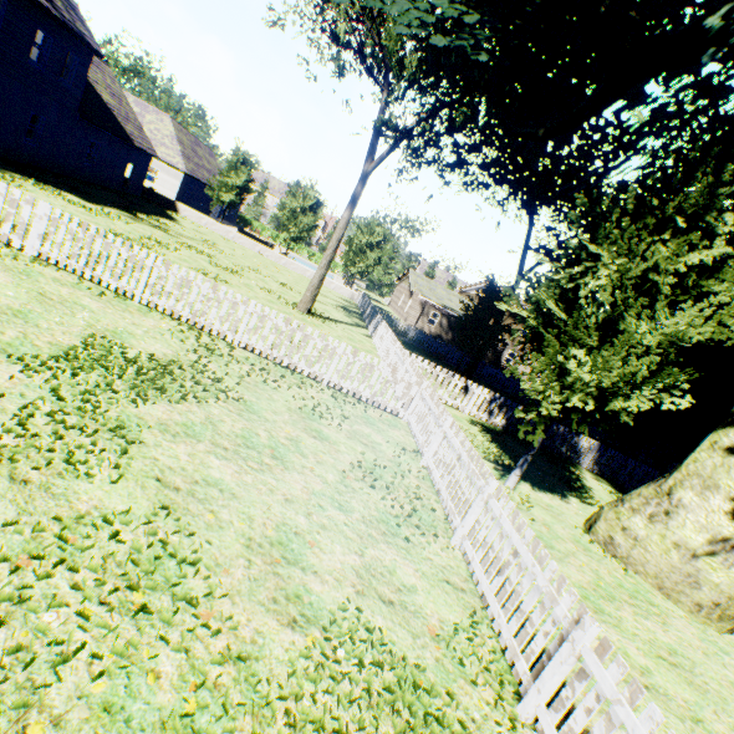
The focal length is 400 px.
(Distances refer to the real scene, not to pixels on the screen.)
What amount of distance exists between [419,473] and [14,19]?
24993 mm

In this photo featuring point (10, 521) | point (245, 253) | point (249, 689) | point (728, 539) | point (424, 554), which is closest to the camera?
point (249, 689)

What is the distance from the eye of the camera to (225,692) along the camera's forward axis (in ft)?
10.1

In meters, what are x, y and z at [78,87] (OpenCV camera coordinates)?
(-15.75, -15.31, 22.06)

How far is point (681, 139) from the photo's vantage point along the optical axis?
52.6 ft

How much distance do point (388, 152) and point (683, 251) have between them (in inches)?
532

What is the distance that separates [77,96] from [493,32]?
23130 mm

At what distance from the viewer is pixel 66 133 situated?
22.7 m

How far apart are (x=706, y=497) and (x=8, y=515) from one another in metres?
11.8

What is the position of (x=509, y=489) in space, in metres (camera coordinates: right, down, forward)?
(3.64, 3.12, 10.10)

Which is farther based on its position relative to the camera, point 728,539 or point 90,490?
point 728,539

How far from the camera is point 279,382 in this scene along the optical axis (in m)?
9.47

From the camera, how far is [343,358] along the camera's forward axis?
34.8 ft

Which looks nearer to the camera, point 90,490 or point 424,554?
point 90,490

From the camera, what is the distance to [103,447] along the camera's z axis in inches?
191

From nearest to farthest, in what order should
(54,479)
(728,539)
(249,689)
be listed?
(249,689), (54,479), (728,539)

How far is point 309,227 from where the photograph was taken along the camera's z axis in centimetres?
3753

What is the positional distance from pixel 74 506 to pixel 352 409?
6.65 metres

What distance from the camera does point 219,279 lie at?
1733cm

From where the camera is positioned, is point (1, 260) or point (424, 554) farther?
point (1, 260)

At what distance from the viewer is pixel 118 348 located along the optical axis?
720 centimetres

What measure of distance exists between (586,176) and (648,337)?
37.9 ft

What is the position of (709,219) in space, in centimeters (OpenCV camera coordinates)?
(698, -301, 786)
